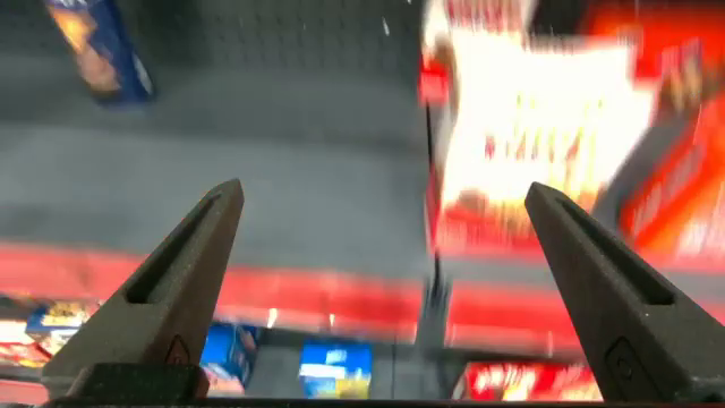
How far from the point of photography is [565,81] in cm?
19.6

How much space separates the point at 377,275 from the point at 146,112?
12.54 inches

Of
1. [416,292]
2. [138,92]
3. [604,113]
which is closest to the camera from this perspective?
[604,113]

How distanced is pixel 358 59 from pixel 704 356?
0.44 meters

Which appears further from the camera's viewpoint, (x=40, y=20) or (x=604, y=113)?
(x=40, y=20)

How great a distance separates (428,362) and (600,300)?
0.59 meters

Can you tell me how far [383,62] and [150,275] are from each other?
0.42 m

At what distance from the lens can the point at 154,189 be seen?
0.33 meters

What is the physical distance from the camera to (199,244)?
0.09m

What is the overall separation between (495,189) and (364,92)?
242 millimetres

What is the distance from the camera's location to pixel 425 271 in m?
0.27

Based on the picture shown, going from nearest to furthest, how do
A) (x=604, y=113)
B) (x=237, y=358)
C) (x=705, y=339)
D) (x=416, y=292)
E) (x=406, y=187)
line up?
(x=705, y=339) → (x=604, y=113) → (x=416, y=292) → (x=406, y=187) → (x=237, y=358)

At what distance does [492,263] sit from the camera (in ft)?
0.91

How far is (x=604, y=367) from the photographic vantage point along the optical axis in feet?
0.28

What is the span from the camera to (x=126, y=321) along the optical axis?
70mm

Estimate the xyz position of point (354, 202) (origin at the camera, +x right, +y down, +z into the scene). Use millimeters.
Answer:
(-6, -1, 318)

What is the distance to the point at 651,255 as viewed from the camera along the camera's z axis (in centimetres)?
27.4

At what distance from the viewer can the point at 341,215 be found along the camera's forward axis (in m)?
0.31

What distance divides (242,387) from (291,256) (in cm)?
38.9

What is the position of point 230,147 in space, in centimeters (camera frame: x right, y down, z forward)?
(-12.9, -5.5, 36.5)

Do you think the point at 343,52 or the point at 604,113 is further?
the point at 343,52

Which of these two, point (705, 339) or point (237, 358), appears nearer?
point (705, 339)

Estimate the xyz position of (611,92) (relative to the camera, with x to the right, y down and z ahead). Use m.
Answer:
(0.133, -0.059, 0.195)
